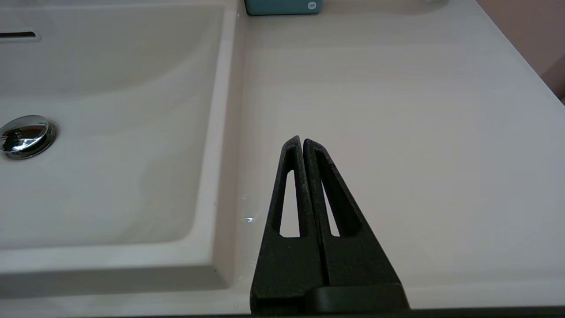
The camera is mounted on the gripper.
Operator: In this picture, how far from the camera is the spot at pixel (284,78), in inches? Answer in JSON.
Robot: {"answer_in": 14.2}
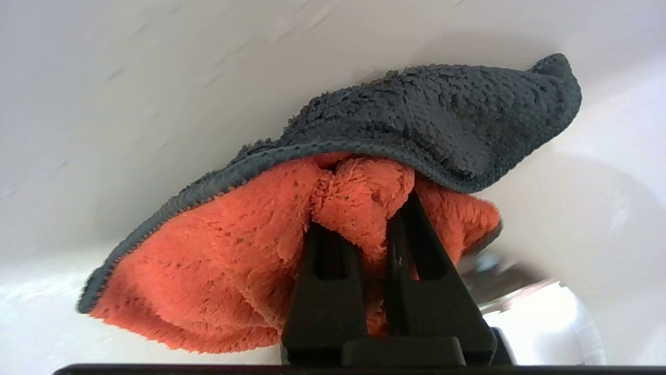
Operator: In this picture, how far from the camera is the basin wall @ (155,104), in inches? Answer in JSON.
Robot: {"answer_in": 4.6}
